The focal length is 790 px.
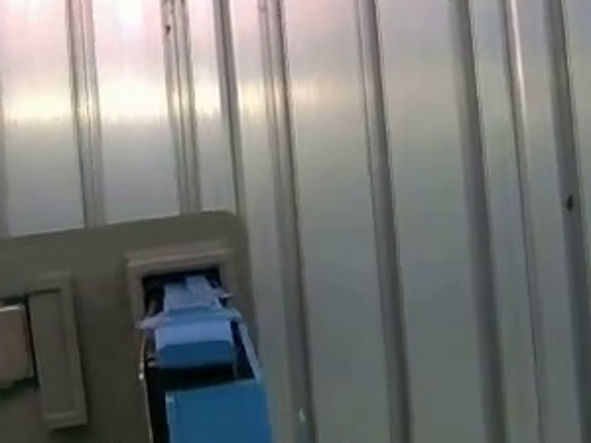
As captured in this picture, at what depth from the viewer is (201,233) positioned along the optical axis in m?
0.31

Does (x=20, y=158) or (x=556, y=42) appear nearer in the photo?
(x=20, y=158)

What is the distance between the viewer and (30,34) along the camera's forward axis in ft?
1.02

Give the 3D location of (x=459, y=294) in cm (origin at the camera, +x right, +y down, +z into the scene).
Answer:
(6.7, 3.0, 34.2)

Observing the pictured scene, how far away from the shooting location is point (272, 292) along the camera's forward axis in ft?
1.08

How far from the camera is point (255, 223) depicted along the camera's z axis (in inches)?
12.84

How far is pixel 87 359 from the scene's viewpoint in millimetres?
307

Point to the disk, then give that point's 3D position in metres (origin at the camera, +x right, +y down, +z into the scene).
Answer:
[217,438], at (-0.017, 0.045, 0.165)

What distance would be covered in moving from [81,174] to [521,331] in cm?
19.5

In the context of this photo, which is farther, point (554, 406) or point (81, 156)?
point (554, 406)

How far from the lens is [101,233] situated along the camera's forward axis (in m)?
0.31

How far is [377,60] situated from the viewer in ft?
1.10

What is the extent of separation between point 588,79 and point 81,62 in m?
0.21

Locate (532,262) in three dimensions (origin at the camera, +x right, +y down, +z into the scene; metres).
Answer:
(0.098, 0.017, 0.348)

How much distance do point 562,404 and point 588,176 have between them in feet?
0.32

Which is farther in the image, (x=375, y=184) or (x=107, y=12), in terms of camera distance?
(x=375, y=184)

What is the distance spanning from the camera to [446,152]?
34.0cm

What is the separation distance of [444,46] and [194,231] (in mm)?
132
